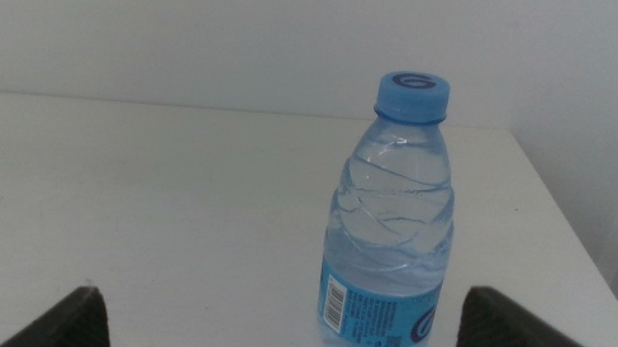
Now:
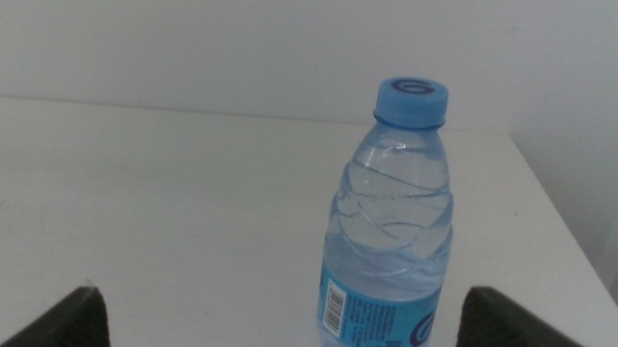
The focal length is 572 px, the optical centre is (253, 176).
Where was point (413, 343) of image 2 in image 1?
[414, 339]
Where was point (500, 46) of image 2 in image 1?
[502, 41]
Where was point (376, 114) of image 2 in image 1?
[377, 109]
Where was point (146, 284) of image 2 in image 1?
[146, 279]
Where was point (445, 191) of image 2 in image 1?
[446, 187]
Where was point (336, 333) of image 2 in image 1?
[336, 329]
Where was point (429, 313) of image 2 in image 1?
[430, 308]
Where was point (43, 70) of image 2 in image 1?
[43, 65]
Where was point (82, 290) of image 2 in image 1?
on the gripper
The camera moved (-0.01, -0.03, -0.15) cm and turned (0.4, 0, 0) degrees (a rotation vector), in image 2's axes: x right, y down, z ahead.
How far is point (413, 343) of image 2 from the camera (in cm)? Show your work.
In image 1: (414, 339)
Lens distortion: small
Without the rotation = (414, 339) rotated by (-0.4, 0, 0) degrees = (414, 343)
Disparity in x = 414 - 413 = 1 px, too small to triangulate
Depth ≈ 29.5 cm
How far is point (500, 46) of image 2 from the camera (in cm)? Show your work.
In image 1: (502, 41)
Lens distortion: small
Without the rotation = (502, 41) rotated by (-0.4, 0, 0) degrees = (502, 45)
Disparity in x = 502 - 500 = 2 px, too small to triangulate
Depth ≈ 56.9 cm
